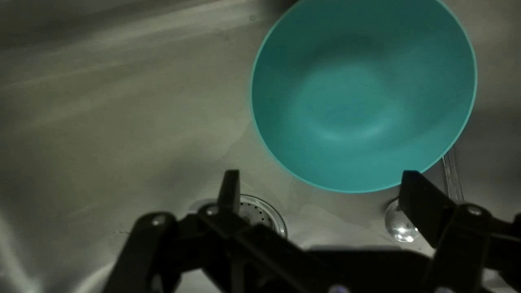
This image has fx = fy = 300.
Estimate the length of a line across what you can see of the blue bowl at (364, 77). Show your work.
Real size ≈ 17.6 cm
Edge pixels: (251, 96), (474, 96)
Apparent size = 474 - 251 = 223 px
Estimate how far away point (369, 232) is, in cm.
36.8
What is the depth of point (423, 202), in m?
0.137
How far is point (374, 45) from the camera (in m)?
0.279
